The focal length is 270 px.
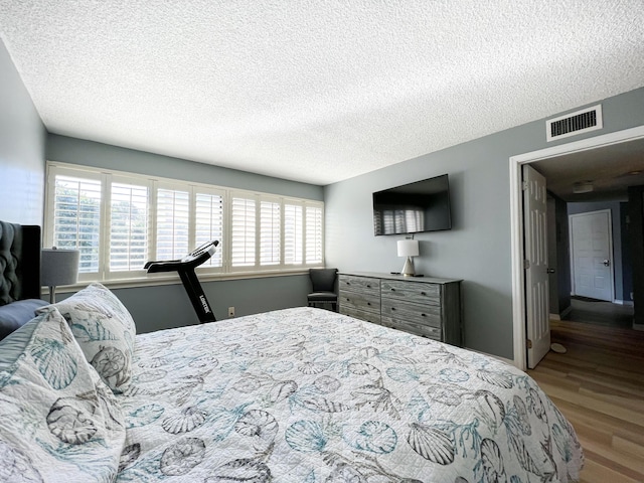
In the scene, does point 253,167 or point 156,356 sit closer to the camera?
point 156,356

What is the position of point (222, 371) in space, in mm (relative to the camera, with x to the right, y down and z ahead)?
(-444, 584, 1206)

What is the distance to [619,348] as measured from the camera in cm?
319

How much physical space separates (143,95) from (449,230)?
3.32m

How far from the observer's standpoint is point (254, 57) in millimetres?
1732

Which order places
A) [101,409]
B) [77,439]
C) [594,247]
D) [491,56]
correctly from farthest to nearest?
[594,247] → [491,56] → [101,409] → [77,439]

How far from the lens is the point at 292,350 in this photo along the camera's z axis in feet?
4.80

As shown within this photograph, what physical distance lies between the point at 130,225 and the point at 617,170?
233 inches

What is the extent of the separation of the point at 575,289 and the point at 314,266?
253 inches

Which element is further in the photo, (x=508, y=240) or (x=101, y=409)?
(x=508, y=240)

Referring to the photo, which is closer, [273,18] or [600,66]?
[273,18]

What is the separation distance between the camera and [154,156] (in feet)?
11.1

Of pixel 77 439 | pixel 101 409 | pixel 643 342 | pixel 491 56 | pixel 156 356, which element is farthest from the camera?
pixel 643 342

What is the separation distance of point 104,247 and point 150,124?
1476 mm

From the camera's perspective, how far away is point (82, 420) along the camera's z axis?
0.71 meters

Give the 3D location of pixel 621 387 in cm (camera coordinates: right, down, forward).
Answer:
(256, 125, 230)

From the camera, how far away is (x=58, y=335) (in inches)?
33.6

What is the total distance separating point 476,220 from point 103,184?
4.20 m

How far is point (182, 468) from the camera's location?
66 cm

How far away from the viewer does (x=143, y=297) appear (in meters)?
3.20

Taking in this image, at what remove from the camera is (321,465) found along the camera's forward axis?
0.67 metres

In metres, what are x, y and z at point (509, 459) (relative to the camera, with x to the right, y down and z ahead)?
(0.59, 0.69, 0.85)

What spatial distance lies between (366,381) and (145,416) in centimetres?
79
